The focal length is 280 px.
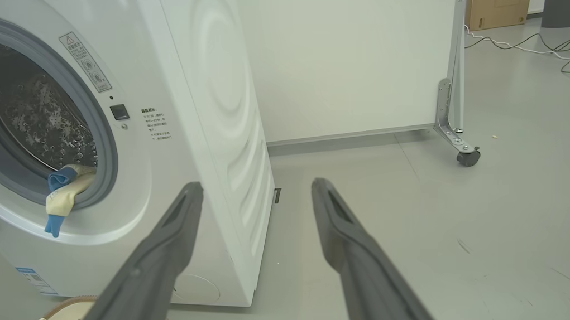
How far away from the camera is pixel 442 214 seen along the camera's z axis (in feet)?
2.51

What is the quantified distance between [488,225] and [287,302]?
52.3 centimetres

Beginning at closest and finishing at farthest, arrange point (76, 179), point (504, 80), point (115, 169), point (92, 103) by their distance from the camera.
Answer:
point (92, 103)
point (115, 169)
point (76, 179)
point (504, 80)

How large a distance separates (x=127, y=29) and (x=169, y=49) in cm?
5.4

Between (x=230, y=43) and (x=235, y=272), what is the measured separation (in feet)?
1.48

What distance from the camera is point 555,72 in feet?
4.70

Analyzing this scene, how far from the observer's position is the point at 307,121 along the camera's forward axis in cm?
104.9

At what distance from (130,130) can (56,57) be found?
135mm

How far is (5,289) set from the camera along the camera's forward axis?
725 mm

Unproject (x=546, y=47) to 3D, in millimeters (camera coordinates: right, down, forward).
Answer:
(1616, -695, 1754)

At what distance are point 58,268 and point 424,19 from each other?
1.21 metres

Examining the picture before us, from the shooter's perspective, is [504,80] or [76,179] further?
[504,80]

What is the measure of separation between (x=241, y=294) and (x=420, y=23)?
92.5cm

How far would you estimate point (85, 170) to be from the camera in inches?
21.11

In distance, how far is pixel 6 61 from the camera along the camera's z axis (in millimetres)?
449

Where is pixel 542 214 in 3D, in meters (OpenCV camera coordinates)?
(0.630, 0.133, 0.714)

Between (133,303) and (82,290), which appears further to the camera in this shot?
(82,290)

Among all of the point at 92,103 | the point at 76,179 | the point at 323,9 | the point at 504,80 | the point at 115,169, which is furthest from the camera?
the point at 504,80

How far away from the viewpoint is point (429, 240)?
702 millimetres

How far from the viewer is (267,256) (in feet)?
2.36

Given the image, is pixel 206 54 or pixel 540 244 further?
pixel 540 244

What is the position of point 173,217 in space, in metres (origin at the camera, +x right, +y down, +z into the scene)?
(-0.037, 0.019, 0.088)

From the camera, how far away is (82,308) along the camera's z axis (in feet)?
1.60
